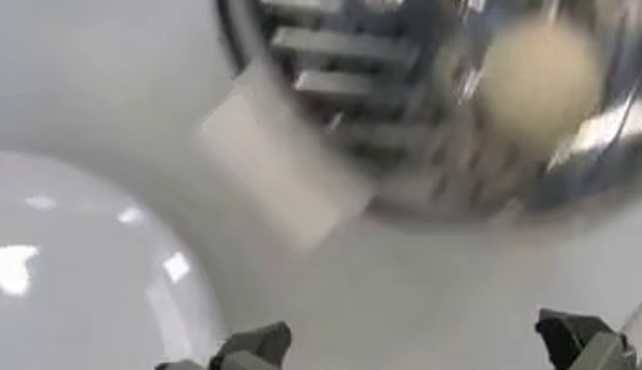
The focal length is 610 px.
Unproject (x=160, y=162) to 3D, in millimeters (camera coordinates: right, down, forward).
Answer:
(-120, -17, 476)

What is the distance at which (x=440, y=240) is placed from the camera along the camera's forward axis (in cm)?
52.7

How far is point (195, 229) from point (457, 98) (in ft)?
0.75

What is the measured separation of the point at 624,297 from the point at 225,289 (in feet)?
1.23

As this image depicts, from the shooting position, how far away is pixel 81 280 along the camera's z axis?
457mm

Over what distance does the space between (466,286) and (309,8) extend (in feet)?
0.98

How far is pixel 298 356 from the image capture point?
0.50 m

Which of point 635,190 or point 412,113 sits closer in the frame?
point 635,190

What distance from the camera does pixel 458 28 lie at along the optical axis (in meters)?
0.36

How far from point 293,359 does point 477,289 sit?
0.17 metres

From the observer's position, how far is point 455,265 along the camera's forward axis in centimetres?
52.9

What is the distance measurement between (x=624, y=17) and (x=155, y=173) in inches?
13.93

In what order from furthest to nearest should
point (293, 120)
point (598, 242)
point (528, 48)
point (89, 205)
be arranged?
point (598, 242) → point (89, 205) → point (528, 48) → point (293, 120)

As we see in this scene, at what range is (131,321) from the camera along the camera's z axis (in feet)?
1.52

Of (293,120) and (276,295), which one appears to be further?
(276,295)

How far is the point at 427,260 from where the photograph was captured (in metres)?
0.52

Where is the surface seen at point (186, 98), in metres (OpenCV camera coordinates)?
(-0.102, -0.066, 0.479)

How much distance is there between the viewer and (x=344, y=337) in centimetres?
50.7

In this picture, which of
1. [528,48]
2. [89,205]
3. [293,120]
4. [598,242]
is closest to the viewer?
[293,120]

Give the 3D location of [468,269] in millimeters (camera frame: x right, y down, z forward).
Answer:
(132, 76, 532)

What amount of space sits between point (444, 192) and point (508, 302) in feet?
0.73

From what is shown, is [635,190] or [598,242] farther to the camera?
[598,242]

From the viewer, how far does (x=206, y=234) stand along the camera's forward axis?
1.586 feet
